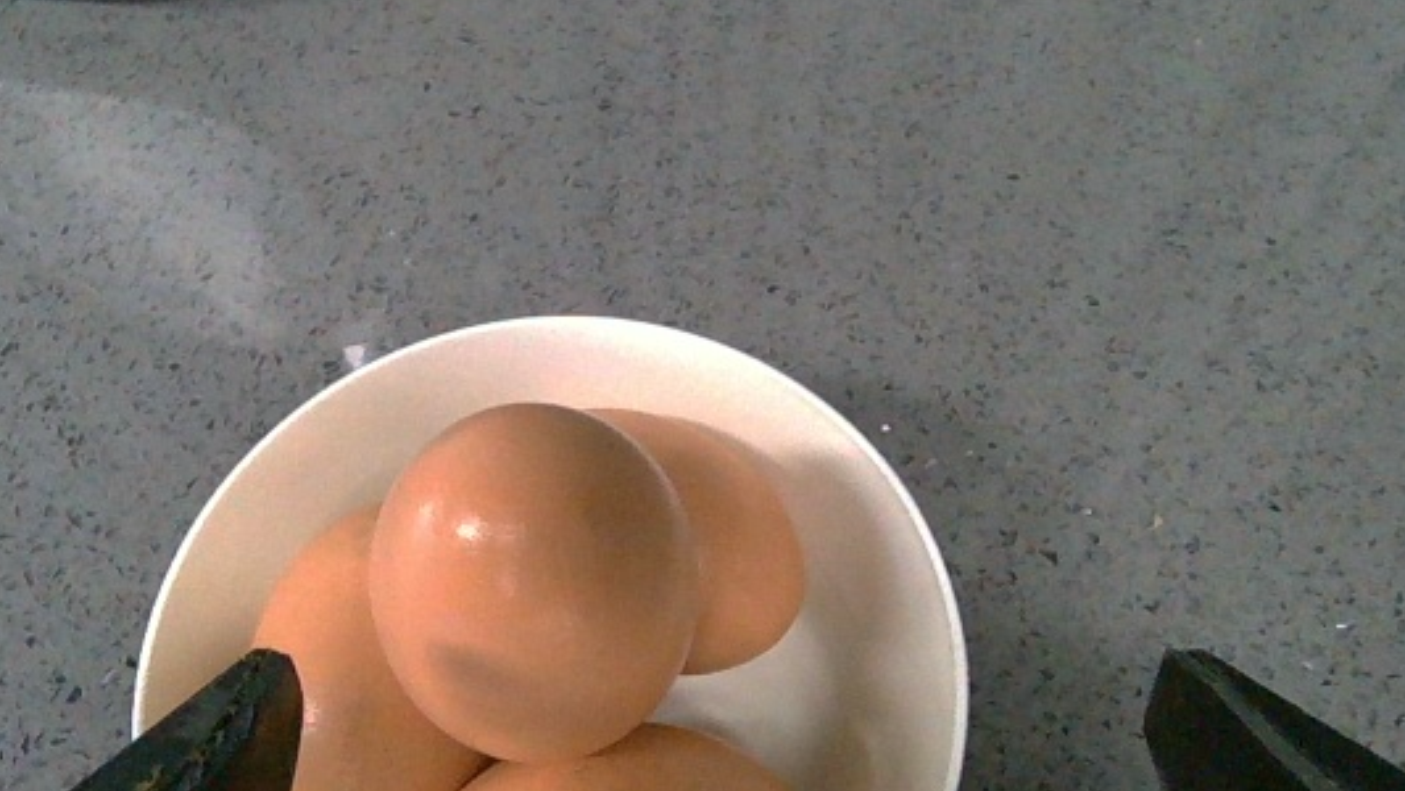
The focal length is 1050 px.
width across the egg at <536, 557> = 40 mm
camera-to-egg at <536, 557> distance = 118 mm
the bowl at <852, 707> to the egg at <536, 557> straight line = 73 mm
